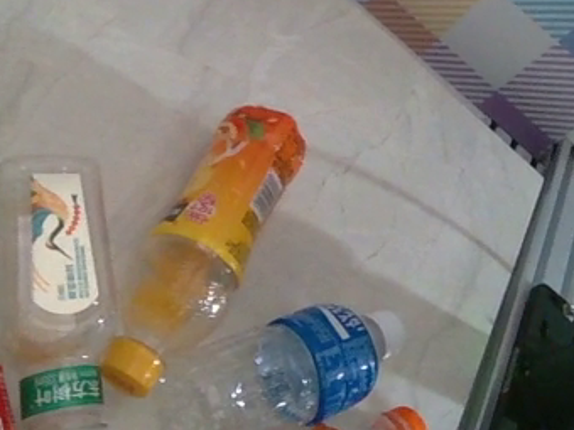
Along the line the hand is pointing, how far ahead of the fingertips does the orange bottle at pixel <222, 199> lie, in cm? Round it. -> About 28 centimeters.
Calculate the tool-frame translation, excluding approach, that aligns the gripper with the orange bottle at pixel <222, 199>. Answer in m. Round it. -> Move the gripper 0.03 meters to the left and 0.13 meters down.
